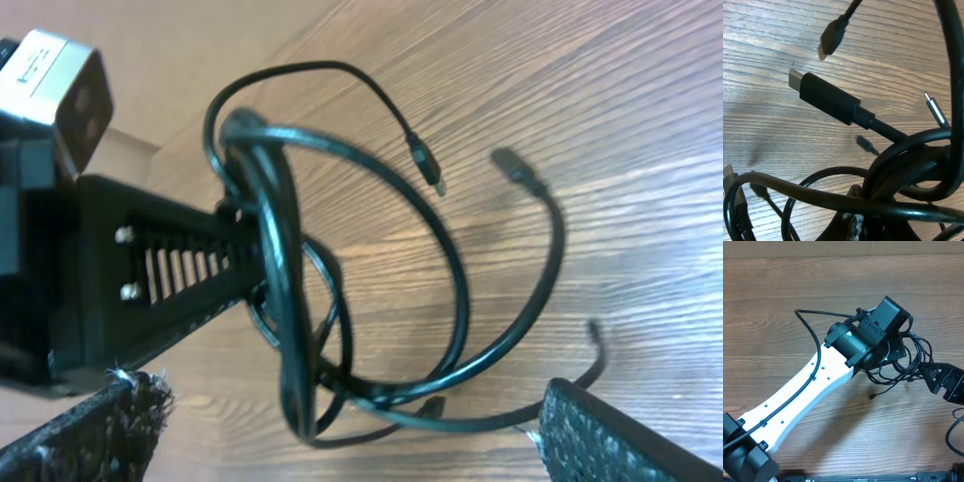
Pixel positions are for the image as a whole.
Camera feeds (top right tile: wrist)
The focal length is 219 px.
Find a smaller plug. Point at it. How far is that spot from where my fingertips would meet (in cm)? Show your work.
Where the fingertips would meet: at (872, 197), depth ≈ 9.5 cm
Smaller plug: at (833, 37), depth ≈ 27.1 cm
Ahead = object depth - fingertip depth = 27.1 - 9.5 = 17.6 cm
Right of the fingertips ≈ -5.1 cm
Down from the fingertips ≈ -13.8 cm
Total distance = √(ahead² + right² + down²) = √(17.6² + (-5.1)² + (-13.8)²) = 22.9 cm
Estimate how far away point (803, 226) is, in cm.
30.3
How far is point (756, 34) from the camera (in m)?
0.234
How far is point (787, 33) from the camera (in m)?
0.247
